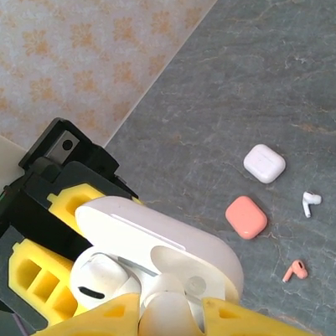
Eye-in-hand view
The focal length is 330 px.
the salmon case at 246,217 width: 0.060m
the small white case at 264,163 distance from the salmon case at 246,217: 0.082m
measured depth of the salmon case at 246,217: 0.450m
